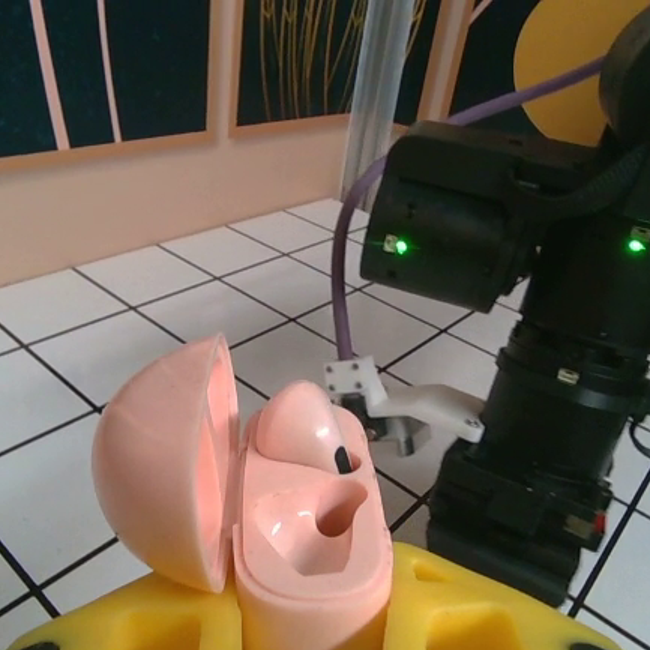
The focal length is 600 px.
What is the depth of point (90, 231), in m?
0.573
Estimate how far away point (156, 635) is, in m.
0.069
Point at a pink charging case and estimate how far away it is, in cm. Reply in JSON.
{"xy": [192, 499], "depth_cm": 6.4}
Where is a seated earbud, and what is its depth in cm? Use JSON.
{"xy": [299, 431], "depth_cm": 9.0}
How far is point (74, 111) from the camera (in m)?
0.508
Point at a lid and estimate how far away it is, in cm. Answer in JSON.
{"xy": [165, 442], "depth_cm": 6.9}
